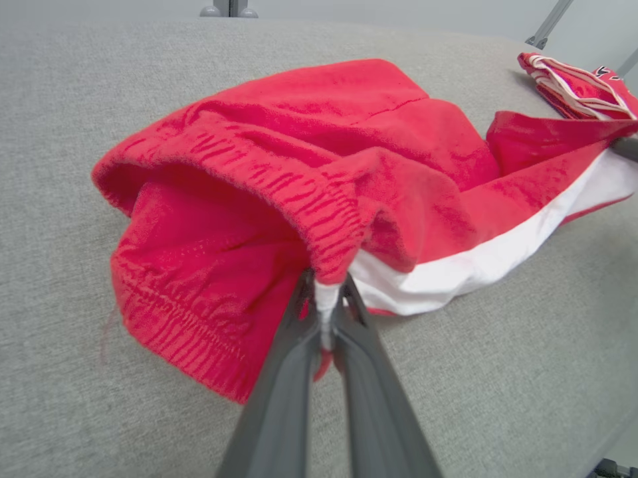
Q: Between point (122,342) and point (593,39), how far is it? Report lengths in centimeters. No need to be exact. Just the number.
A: 139
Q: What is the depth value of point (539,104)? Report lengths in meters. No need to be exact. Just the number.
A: 0.36
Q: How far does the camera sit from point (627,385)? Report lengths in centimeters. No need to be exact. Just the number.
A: 20
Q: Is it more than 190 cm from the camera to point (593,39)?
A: no
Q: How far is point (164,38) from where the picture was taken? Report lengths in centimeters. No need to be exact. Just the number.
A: 29
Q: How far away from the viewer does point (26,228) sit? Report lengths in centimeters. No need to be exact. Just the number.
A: 16
